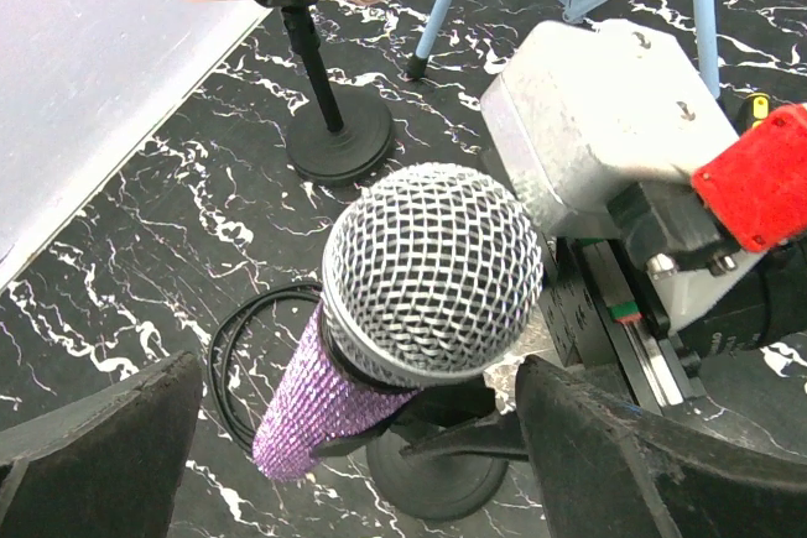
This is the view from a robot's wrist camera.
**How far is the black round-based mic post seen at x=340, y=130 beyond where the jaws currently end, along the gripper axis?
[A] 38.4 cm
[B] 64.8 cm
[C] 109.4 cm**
[A]

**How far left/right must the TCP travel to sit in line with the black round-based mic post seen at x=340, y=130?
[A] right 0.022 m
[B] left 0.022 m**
[B]

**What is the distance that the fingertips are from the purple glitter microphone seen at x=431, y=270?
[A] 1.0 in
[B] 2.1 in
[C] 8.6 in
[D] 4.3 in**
[B]

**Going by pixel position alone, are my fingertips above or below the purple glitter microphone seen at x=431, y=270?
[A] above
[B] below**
[B]

